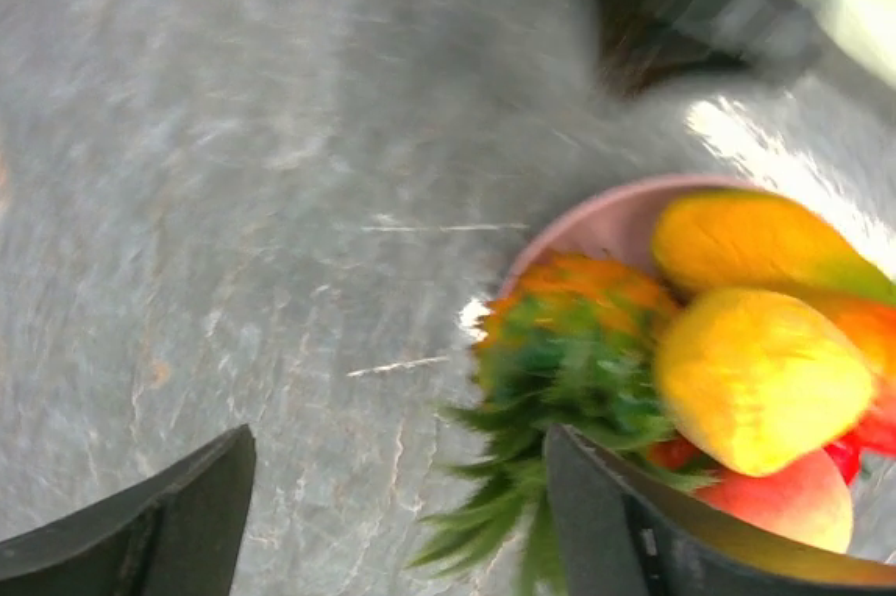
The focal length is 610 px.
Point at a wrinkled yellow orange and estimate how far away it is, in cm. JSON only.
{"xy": [762, 383], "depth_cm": 19.4}
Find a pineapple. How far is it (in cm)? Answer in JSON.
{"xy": [564, 351], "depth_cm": 24.4}
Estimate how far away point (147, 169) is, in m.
0.377
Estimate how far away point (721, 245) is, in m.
0.267
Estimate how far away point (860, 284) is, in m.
0.257
